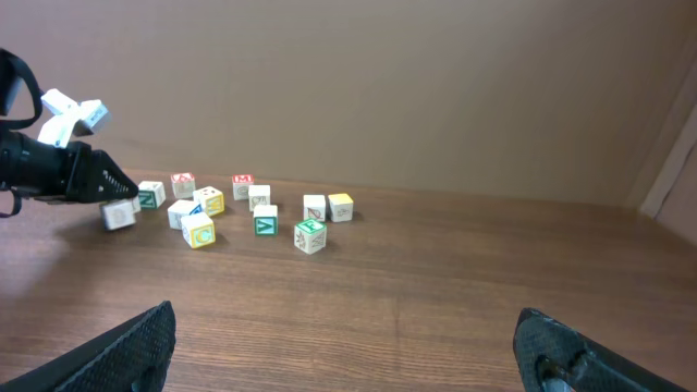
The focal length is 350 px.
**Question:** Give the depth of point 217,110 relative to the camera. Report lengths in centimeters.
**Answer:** 59.1 centimeters

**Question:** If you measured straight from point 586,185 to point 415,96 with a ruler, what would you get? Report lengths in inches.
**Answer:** 14.2 inches

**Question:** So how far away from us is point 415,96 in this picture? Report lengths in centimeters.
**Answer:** 57.5 centimeters

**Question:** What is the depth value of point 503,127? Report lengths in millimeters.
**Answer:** 595 millimeters

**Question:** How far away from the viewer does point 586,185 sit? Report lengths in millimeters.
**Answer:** 636 millimeters

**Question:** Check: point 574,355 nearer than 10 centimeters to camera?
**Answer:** yep

